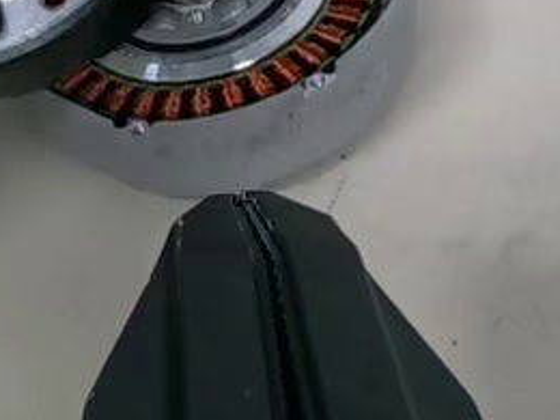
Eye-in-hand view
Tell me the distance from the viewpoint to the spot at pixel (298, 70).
17.1 centimetres

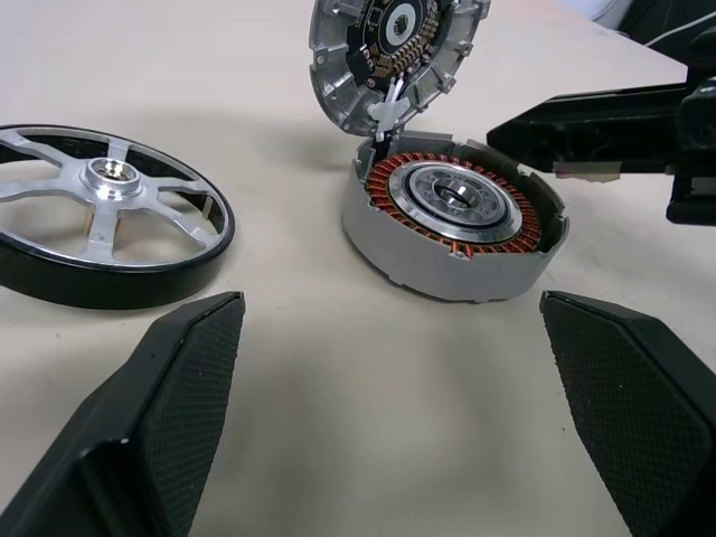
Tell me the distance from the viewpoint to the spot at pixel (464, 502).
11.5 centimetres

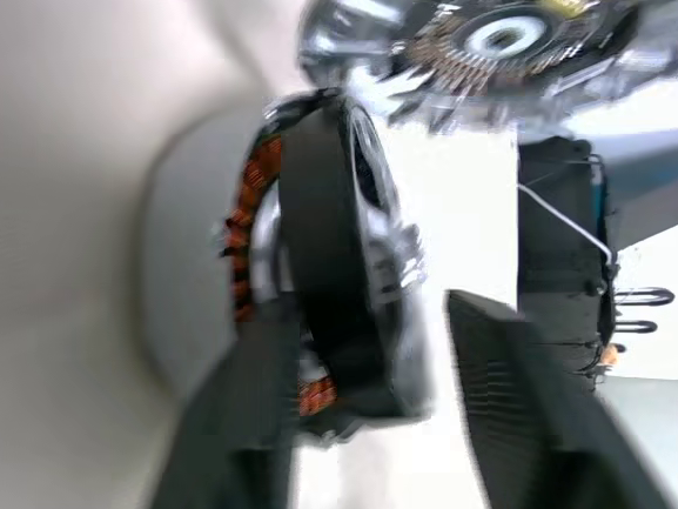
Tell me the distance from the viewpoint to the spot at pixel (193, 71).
13.3 centimetres

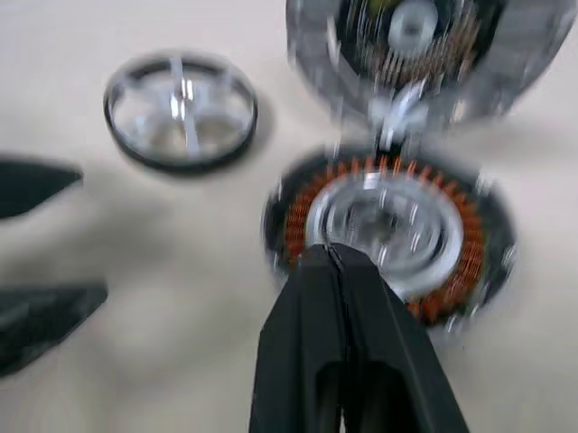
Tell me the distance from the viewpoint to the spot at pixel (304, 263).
8.1 centimetres

